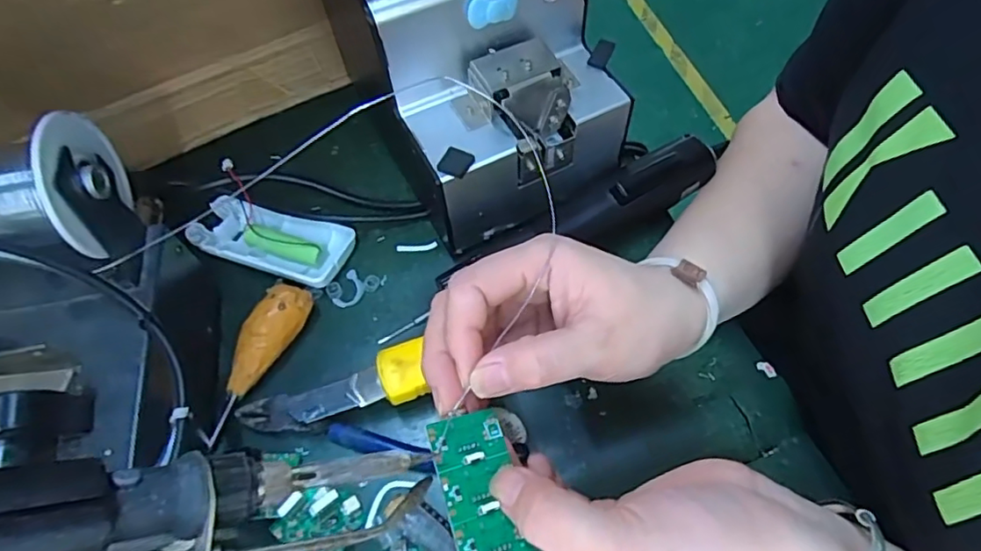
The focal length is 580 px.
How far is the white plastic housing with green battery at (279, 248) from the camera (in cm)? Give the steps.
Edge pixels: (191, 223), (346, 264)
True size across the view ≈ 9.9 cm
Apparent size = sqrt((346 - 191)^2 + (264 - 223)^2) = 160 px
Depth = focal length * true size / apparent size = 580 * 9.9 / 160 = 35.9 cm
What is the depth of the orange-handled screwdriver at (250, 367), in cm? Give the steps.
Edge pixels: (314, 300), (208, 443)
True size across the view ≈ 9.8 cm
Apparent size = sqrt((314 - 208)^2 + (443 - 300)^2) = 178 px
Depth = focal length * true size / apparent size = 580 * 9.8 / 178 = 31.9 cm
